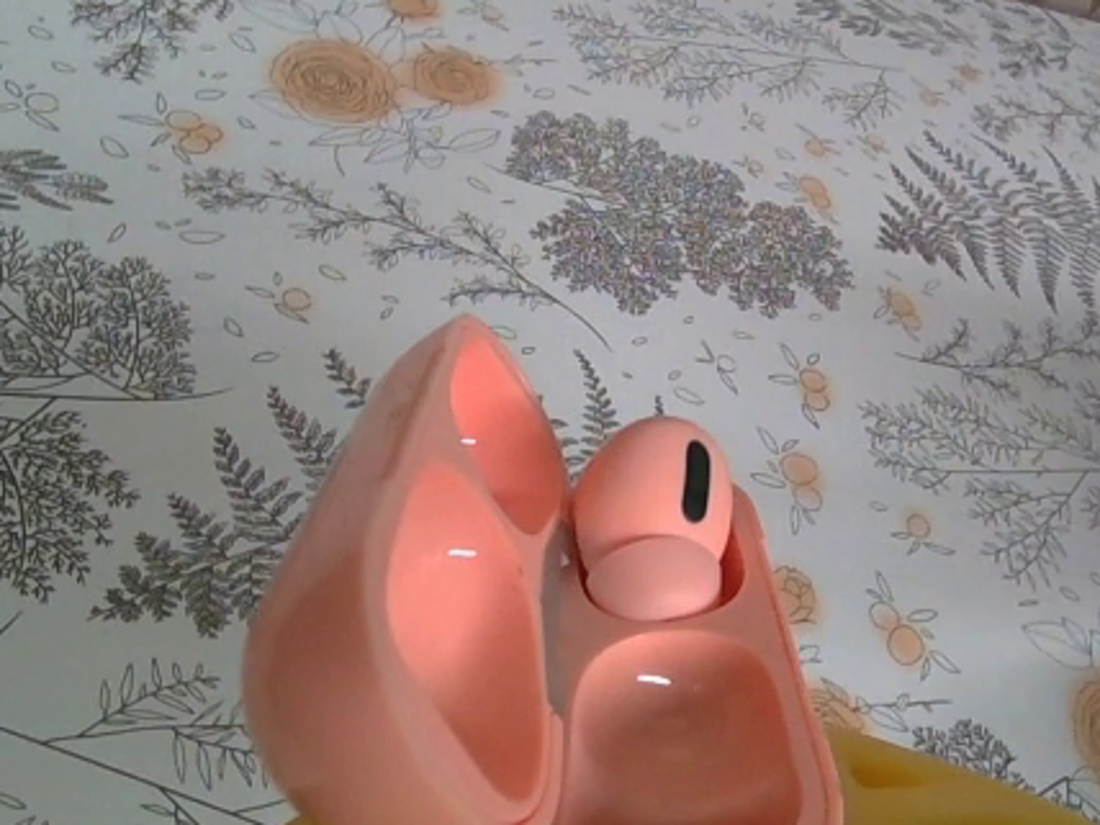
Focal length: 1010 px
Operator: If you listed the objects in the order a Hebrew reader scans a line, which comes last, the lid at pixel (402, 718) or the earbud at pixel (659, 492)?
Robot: The lid
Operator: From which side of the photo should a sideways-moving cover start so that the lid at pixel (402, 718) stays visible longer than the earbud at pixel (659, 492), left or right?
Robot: Right
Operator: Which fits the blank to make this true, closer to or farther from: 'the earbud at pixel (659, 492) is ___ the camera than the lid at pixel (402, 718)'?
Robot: Farther from
